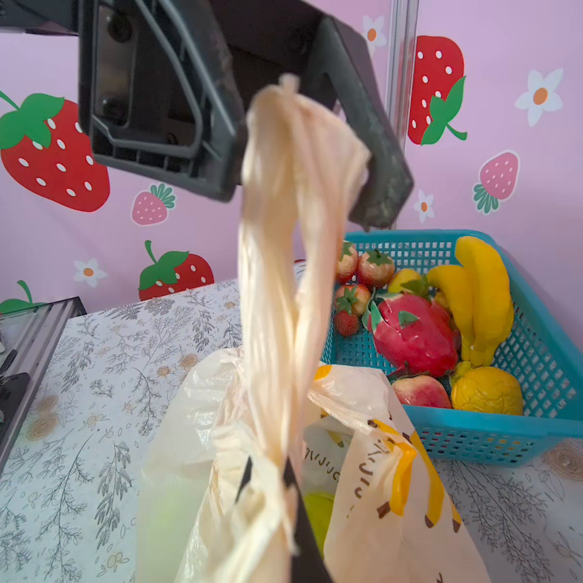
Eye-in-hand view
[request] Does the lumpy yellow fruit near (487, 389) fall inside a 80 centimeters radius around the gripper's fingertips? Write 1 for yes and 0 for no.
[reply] 1
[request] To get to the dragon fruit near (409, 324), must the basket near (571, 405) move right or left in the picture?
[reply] left
